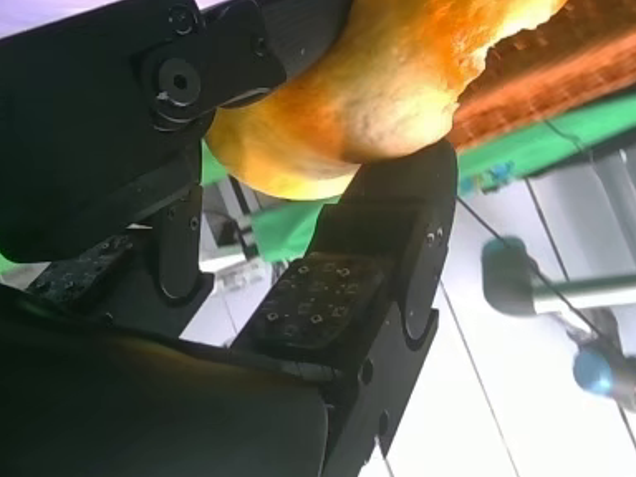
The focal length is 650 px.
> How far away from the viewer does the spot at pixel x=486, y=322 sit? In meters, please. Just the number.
1.9
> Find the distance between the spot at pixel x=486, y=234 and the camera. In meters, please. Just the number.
1.9
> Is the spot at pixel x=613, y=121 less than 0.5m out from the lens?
no
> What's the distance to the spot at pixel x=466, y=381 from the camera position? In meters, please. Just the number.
1.9
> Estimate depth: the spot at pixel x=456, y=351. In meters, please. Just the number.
1.9
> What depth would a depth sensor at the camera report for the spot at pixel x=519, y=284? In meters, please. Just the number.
1.5
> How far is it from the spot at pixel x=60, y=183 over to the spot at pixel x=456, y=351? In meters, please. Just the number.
2.0
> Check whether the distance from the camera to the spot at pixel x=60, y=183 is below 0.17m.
yes
